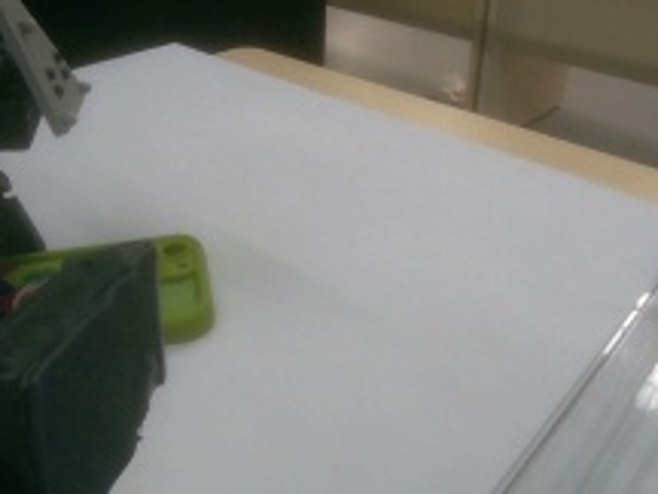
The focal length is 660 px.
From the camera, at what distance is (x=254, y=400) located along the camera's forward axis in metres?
0.280

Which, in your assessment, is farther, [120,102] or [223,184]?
[120,102]

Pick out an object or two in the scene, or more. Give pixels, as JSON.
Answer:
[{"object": "phone case", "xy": [169, 285]}]

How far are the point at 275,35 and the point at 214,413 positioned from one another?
4.703 ft

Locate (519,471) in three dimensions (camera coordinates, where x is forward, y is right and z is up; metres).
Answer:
(0.239, 0.069, -0.081)

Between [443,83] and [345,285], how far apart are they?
2.135m

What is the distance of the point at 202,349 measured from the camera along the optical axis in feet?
1.006

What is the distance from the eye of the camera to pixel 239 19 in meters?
1.611

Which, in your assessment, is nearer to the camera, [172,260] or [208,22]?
[172,260]

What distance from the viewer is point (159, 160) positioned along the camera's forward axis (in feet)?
1.542

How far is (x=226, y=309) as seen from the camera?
1.084 feet

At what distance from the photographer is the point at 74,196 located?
1.394 feet

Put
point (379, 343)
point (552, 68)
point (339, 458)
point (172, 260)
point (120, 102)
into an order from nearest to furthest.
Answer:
1. point (339, 458)
2. point (379, 343)
3. point (172, 260)
4. point (120, 102)
5. point (552, 68)

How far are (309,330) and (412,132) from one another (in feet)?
0.798

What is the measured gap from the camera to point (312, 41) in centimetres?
154.5

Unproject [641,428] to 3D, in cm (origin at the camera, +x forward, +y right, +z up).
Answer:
(26.3, 12.6, -7.3)

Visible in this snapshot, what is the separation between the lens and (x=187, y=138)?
499 millimetres

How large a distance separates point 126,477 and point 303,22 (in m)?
1.419
